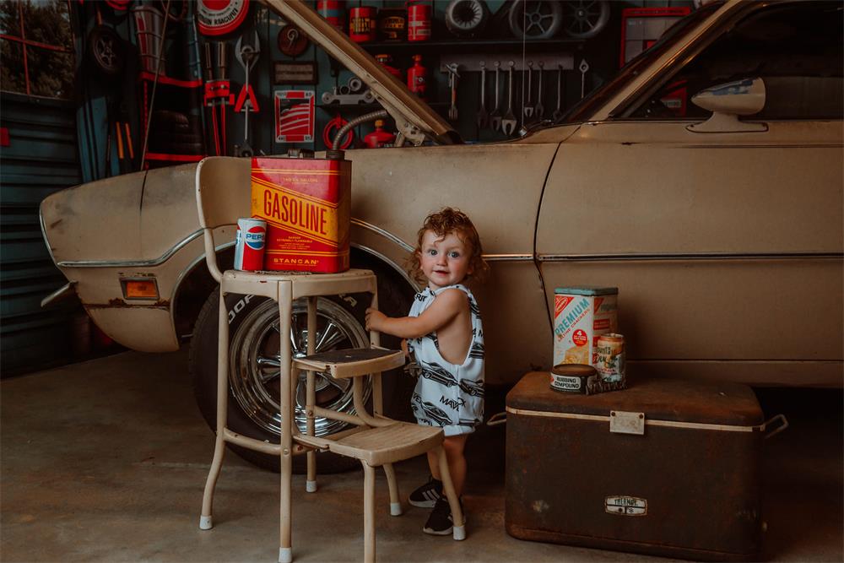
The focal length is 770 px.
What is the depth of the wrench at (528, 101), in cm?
513.7
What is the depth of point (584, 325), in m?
2.213
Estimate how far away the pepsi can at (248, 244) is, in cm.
212.5
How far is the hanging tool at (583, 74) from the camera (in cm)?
510.2
